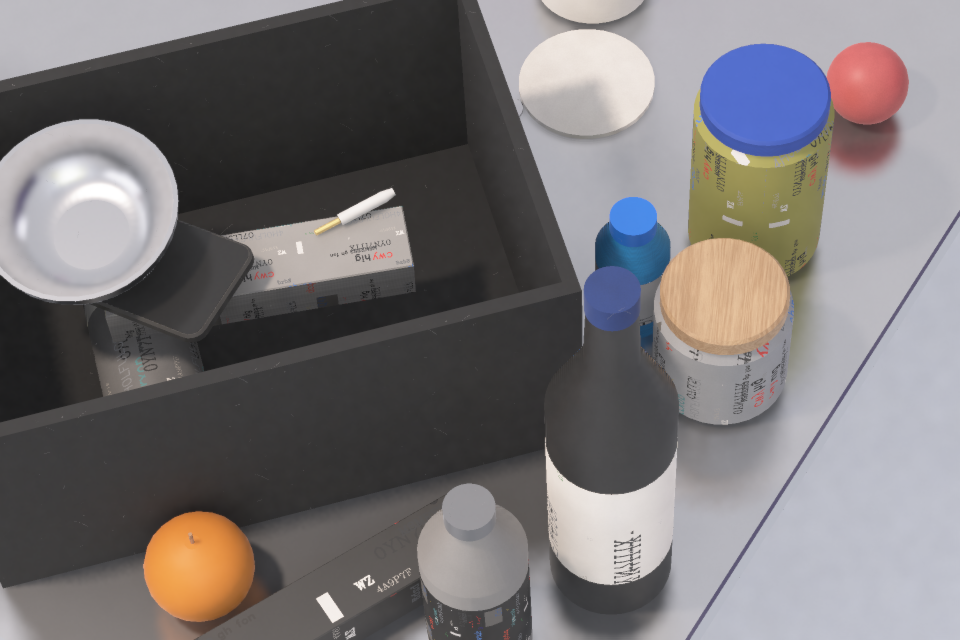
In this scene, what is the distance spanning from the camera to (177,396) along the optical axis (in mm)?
1444

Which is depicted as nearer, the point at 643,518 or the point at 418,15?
the point at 643,518

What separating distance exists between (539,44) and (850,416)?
2.673 feet

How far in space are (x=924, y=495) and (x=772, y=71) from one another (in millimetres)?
942

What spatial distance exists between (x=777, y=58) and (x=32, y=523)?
0.55 metres

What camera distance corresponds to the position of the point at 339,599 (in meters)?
1.51

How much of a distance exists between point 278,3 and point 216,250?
332 mm

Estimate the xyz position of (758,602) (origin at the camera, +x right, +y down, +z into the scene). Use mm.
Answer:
(264, 268, 2366)

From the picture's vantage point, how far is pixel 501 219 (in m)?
1.67

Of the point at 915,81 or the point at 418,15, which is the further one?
the point at 915,81

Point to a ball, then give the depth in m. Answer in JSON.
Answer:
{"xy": [867, 83], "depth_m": 1.697}

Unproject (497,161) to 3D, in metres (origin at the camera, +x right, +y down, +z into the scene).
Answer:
(0.011, -0.103, 1.616)

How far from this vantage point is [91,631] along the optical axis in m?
1.55

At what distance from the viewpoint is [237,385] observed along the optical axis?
145.2cm

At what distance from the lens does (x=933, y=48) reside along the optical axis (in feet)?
5.83

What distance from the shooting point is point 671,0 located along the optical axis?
5.939 feet

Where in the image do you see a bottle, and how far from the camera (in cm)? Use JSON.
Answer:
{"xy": [475, 570], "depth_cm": 141.6}

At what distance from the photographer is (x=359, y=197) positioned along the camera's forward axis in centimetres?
172.0

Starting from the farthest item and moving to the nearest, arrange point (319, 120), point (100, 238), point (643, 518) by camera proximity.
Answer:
point (319, 120) > point (100, 238) > point (643, 518)
